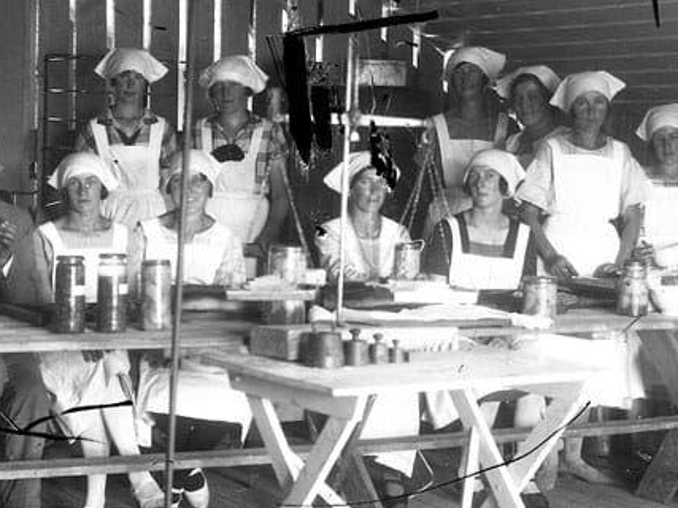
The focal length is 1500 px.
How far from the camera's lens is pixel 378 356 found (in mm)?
3931

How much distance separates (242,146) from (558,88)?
58.3 inches

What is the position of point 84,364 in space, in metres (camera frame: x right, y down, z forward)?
(-0.88, 0.38, 5.17)

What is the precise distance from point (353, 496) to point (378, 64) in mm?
3778

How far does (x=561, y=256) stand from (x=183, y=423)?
68.2 inches

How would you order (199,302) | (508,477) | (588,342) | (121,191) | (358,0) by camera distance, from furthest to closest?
(358,0), (121,191), (588,342), (199,302), (508,477)

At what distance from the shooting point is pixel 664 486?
18.5 feet

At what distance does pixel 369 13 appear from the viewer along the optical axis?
8573mm

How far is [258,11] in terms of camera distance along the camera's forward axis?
8.75 m

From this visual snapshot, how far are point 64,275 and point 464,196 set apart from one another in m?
2.97

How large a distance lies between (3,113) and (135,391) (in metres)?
2.84

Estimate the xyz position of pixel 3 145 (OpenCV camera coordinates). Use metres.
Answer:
(-1.75, -0.57, 7.76)

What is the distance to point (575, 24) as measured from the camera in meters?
7.29

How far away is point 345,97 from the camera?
28.5 feet

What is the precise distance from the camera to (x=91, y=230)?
5442 millimetres

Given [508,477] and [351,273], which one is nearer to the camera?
[508,477]

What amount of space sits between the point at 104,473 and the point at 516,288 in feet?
6.01

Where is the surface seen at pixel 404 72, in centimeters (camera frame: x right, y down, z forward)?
(36, -100, 829)

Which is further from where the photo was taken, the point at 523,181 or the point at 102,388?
the point at 523,181

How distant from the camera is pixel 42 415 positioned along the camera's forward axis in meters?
4.91

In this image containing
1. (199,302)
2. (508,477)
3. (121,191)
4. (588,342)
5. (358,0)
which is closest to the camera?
(508,477)

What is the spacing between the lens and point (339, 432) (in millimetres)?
3662

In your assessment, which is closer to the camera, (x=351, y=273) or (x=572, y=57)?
(x=351, y=273)
